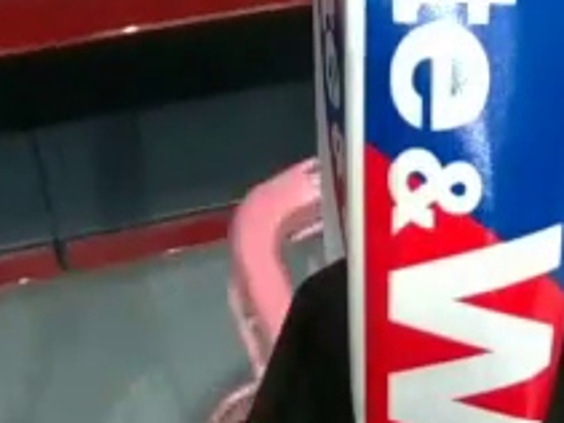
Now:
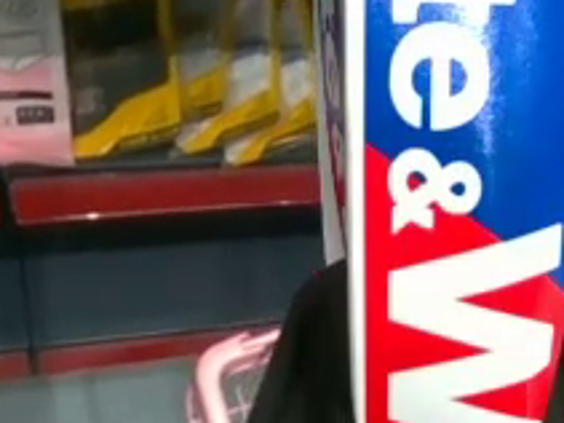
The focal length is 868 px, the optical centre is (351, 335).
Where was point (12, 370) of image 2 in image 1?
[36, 266]
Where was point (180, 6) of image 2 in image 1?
out of view
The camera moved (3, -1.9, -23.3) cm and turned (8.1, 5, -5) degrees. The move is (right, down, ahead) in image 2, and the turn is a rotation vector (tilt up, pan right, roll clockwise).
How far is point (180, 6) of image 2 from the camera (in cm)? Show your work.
Match in image 1: out of view, so can't triangulate
Depth ≈ 77.3 cm
